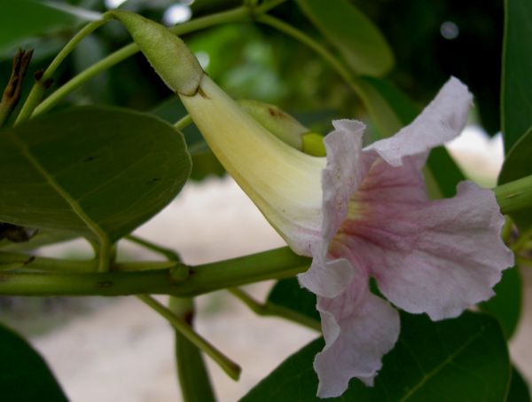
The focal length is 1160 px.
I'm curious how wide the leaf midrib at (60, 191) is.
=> 0.001 meters.
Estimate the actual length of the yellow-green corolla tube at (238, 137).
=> 0.048 meters.
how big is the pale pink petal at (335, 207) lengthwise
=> 0.027 meters.
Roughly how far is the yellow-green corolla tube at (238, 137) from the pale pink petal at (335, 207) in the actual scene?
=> 0.025 meters.
